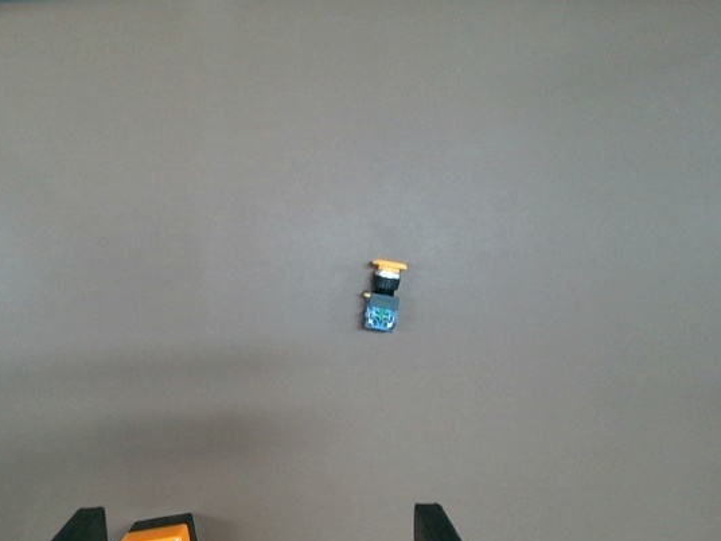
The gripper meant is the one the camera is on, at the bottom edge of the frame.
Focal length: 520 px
The move that takes the tool tip to the yellow-orange-capped button at (x=384, y=296), in its own frame, is 11.1 centimeters right, 4.3 centimeters up and 41.0 centimeters forward.
